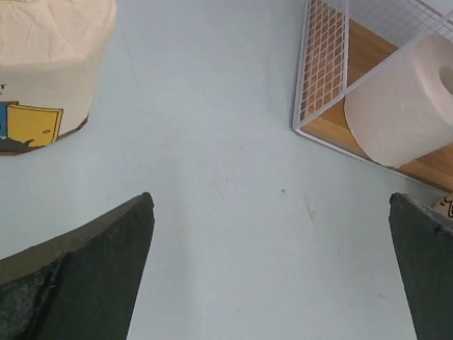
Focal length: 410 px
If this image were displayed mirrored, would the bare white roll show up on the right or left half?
left
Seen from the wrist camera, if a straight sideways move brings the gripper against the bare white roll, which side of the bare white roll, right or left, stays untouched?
right
